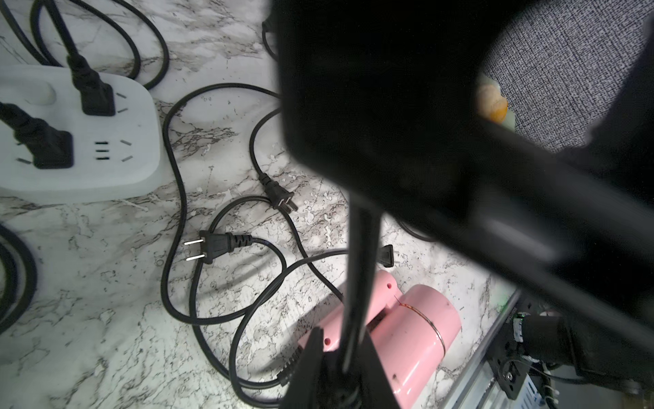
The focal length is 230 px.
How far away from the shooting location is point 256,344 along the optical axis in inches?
8.25

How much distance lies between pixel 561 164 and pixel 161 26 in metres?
0.362

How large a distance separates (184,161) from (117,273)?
0.105m

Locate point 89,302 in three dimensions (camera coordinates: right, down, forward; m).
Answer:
(-0.180, 0.064, 0.167)

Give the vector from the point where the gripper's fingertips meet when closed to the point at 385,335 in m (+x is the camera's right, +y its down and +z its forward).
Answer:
(0.050, 0.067, 0.130)

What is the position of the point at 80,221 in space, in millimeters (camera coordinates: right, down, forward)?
(-198, 10, 178)

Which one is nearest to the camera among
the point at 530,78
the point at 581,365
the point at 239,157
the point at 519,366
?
the point at 239,157

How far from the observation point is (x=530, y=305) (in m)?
0.393

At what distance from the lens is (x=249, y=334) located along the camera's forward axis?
0.209 m

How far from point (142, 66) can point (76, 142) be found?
110mm

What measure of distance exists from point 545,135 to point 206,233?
0.692 metres

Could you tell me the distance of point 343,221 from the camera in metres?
0.292

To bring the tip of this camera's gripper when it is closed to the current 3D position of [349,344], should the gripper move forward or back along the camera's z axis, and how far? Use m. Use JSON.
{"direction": "back", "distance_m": 0.032}

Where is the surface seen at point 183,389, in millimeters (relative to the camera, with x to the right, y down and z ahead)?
(-118, 132, 178)

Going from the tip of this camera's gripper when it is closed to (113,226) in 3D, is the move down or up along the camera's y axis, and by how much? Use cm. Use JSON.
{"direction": "up", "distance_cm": 3.6}

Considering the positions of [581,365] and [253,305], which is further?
[581,365]

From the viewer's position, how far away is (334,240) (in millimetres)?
278

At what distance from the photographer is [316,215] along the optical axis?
277 millimetres

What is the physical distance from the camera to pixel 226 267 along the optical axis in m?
0.216

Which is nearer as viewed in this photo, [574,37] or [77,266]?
[77,266]

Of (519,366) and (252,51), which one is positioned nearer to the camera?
(252,51)

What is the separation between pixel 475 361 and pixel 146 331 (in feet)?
1.303

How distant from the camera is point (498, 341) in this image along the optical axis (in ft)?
1.146

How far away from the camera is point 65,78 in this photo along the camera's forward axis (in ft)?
0.577

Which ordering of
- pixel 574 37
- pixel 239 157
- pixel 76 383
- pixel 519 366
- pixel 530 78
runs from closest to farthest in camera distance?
pixel 76 383
pixel 239 157
pixel 519 366
pixel 574 37
pixel 530 78

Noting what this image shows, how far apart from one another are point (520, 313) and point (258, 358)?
41.9 cm

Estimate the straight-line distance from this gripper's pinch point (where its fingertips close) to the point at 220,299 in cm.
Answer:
15.4
